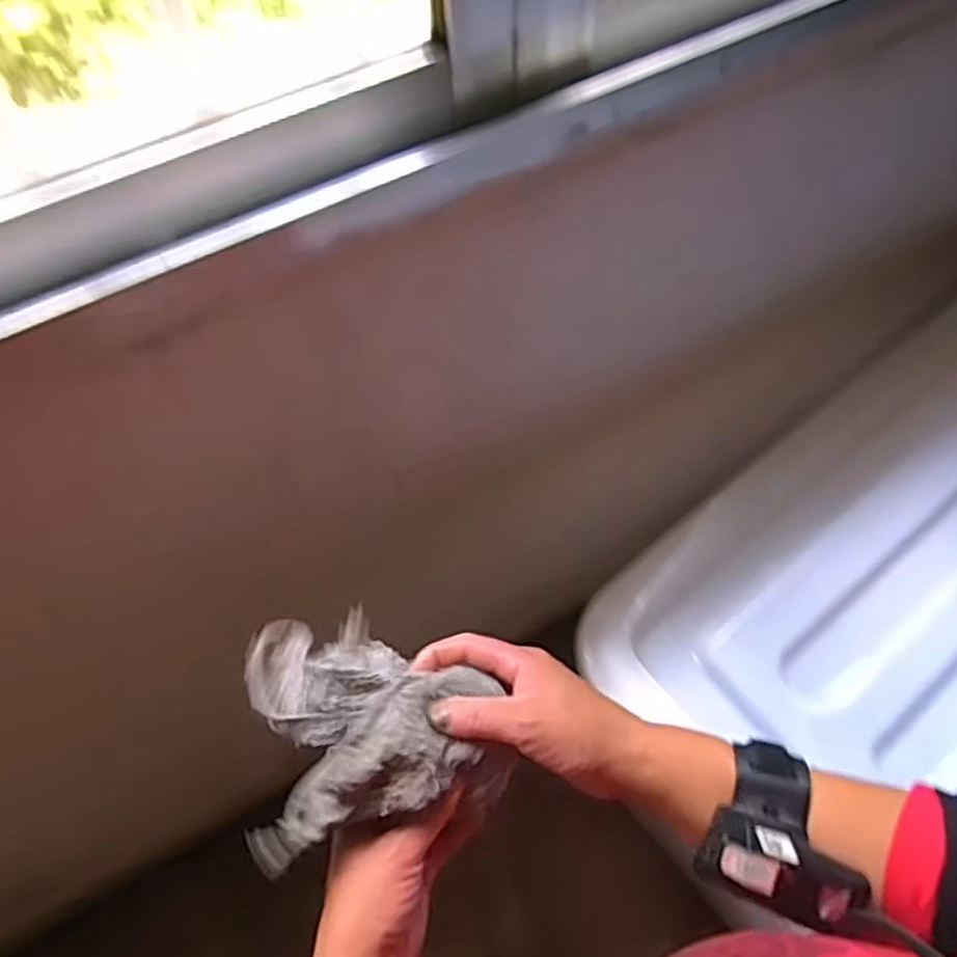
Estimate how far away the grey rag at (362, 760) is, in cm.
42.0
